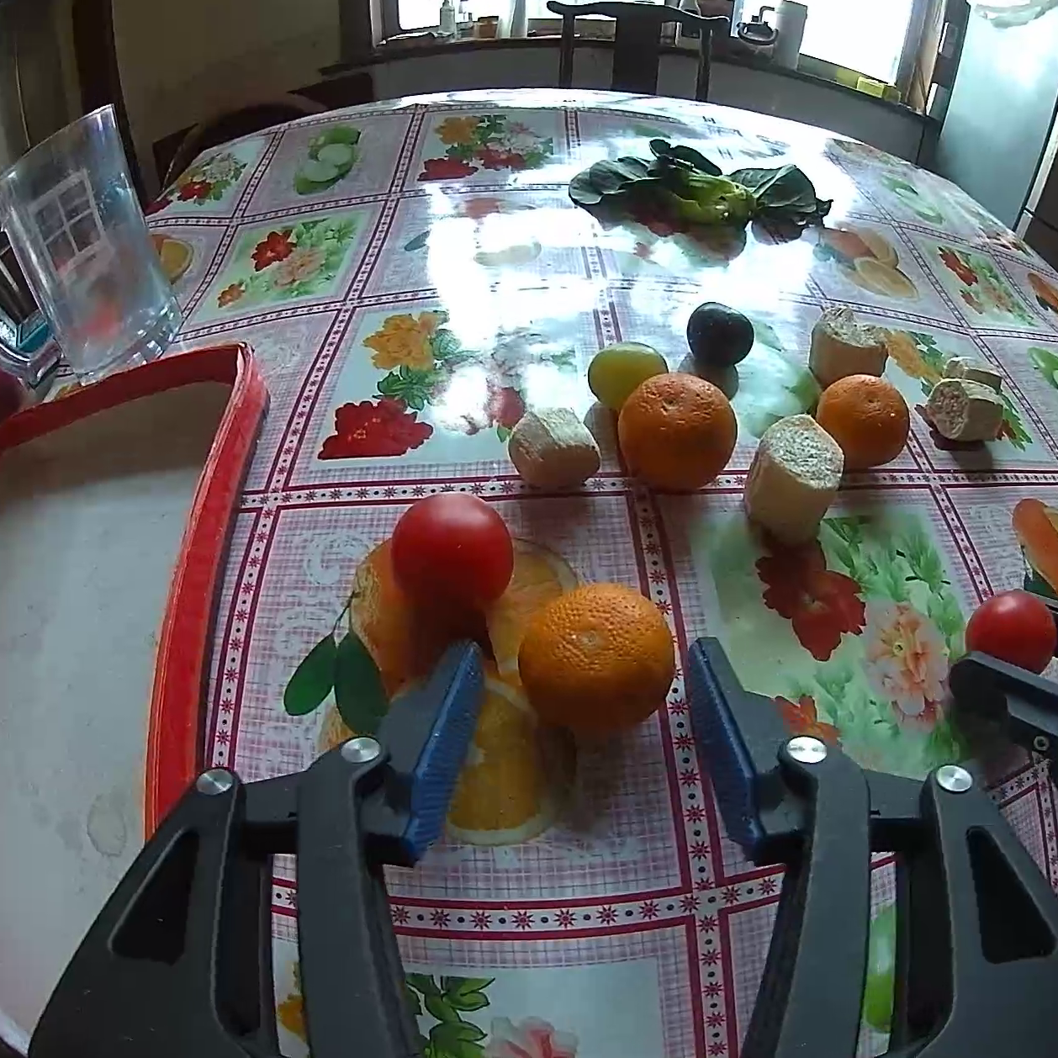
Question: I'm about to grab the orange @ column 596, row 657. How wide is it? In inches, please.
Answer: 1.3 inches

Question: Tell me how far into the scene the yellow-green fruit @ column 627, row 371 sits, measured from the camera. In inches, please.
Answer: 6.5 inches

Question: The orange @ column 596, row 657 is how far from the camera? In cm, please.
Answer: 10.2 centimetres

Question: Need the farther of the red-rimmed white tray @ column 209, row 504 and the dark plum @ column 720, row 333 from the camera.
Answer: the dark plum

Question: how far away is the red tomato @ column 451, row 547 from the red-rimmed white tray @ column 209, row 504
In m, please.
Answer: 0.077 metres

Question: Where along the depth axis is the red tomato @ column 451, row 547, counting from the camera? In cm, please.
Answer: 11.8 centimetres

